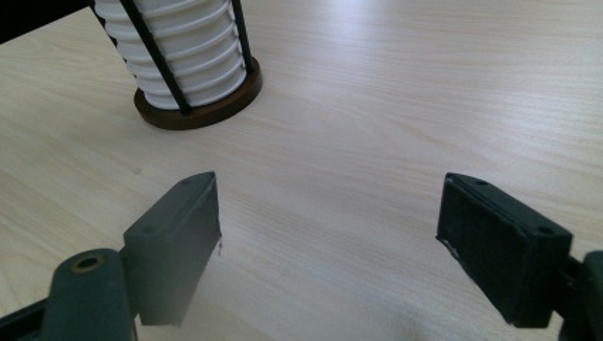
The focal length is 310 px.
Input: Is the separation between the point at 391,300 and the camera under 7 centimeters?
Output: no
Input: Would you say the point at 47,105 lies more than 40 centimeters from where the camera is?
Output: no
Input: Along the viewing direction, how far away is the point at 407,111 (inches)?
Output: approx. 8.5 inches
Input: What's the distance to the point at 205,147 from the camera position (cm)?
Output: approx. 21.7 centimeters
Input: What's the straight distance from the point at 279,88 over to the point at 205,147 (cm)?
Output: approx. 8.1 centimeters
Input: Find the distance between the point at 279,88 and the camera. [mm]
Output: approx. 256 millimeters
